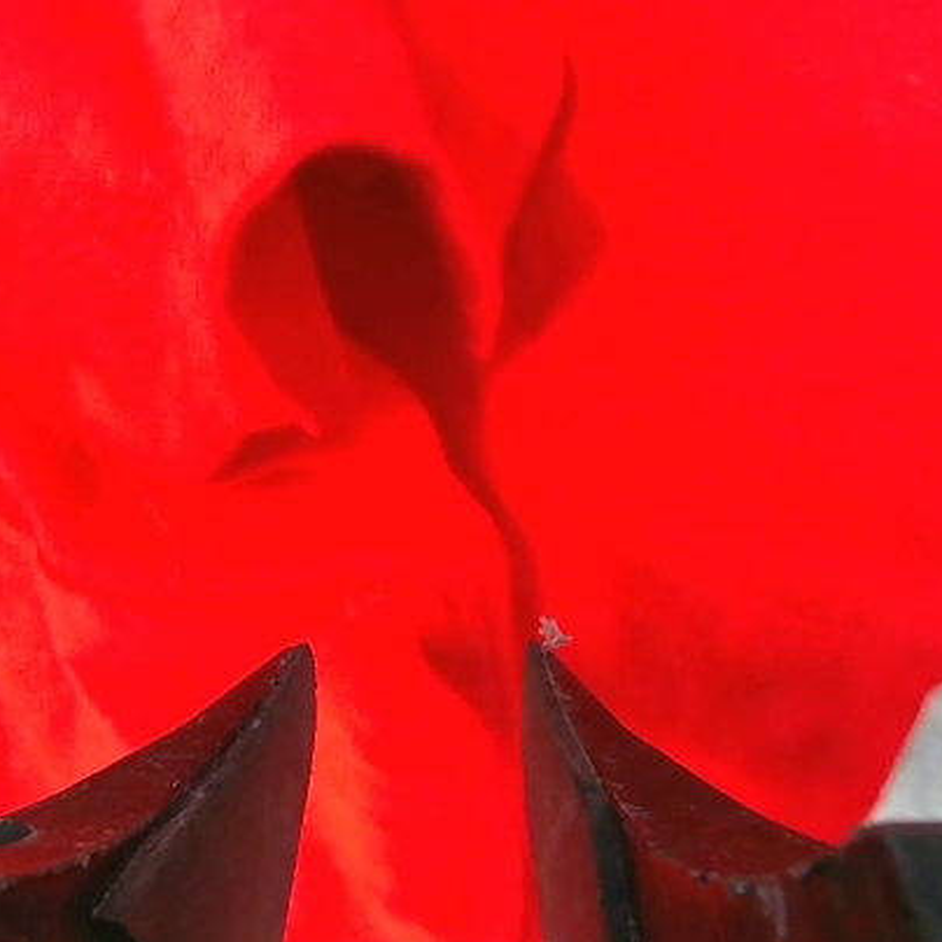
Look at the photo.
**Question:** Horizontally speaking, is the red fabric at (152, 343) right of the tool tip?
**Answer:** no

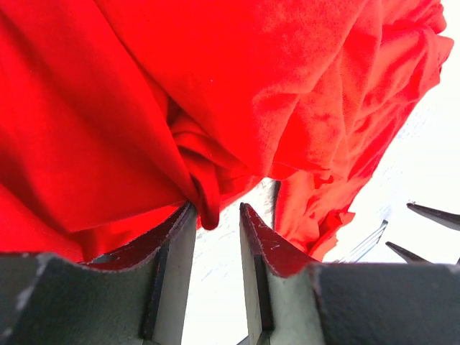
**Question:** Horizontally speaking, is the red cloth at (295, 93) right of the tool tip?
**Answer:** yes

